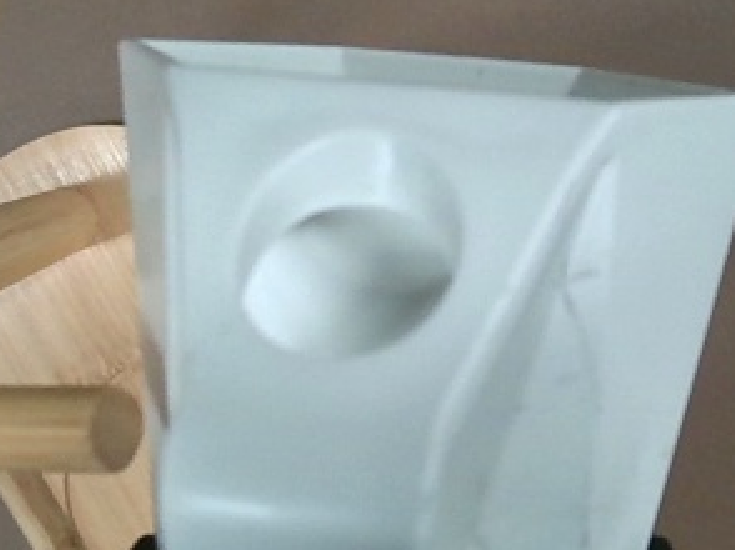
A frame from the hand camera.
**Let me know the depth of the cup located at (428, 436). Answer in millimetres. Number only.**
110

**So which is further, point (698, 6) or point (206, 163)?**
point (698, 6)

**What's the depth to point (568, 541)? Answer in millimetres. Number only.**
133

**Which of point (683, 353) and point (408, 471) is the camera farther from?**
point (683, 353)

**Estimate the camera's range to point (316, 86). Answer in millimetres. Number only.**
116

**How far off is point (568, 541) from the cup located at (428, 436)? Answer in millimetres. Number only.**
37

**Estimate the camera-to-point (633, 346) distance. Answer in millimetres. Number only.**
126

